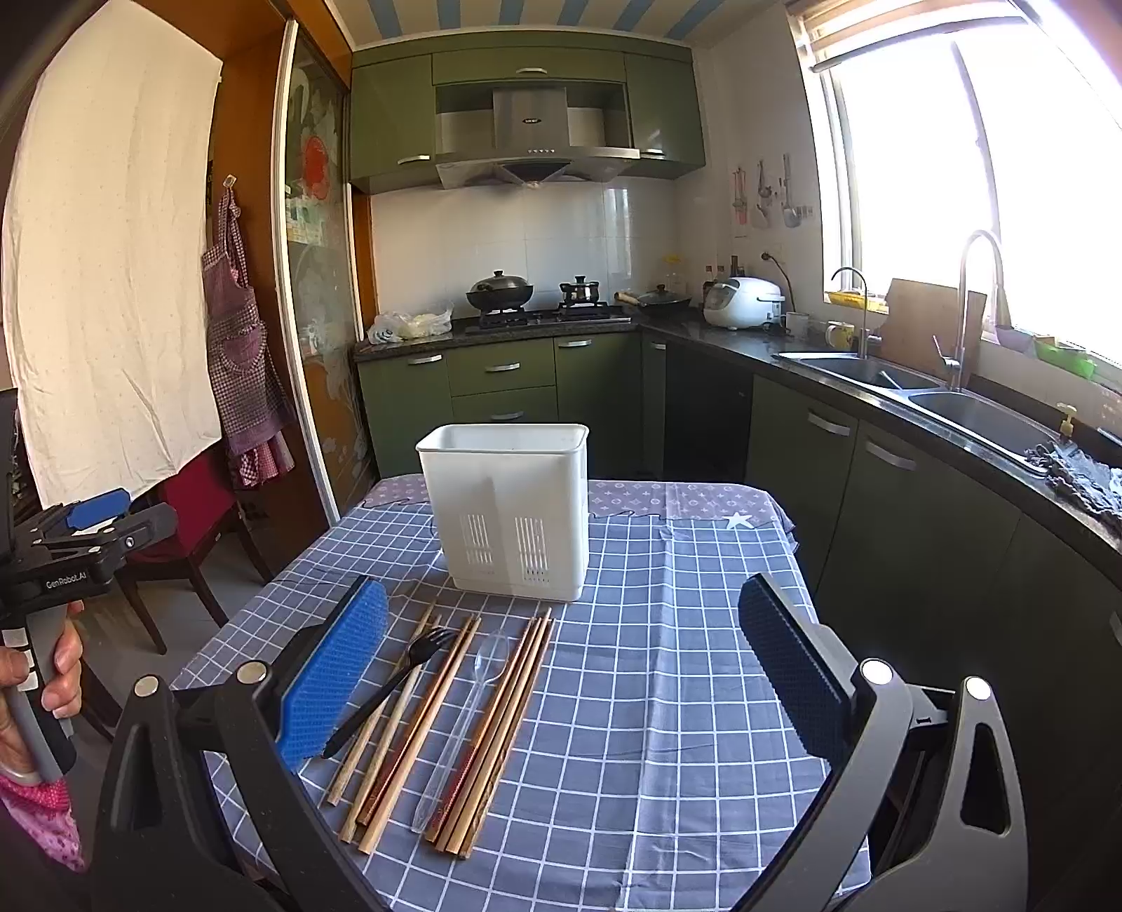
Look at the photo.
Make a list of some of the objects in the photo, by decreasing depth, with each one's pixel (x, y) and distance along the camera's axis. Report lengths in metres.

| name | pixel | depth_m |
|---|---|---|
| stainless steel pot | [581, 291] | 2.004 |
| stainless steel pot | [499, 291] | 1.859 |
| range hood | [533, 144] | 1.657 |
| white rice cooker | [733, 303] | 1.497 |
| checkered apron | [253, 407] | 1.128 |
| red chair | [201, 494] | 1.073 |
| stainless steel sink | [879, 374] | 0.876 |
| white plastic container | [509, 501] | 0.361 |
| clear plastic spoon | [491, 654] | 0.343 |
| black plastic fork | [422, 649] | 0.333 |
| wooden chopstick | [346, 770] | 0.224 |
| wooden chopstick | [370, 777] | 0.223 |
| wooden chopstick | [452, 802] | 0.211 |
| wooden chopstick | [383, 807] | 0.201 |

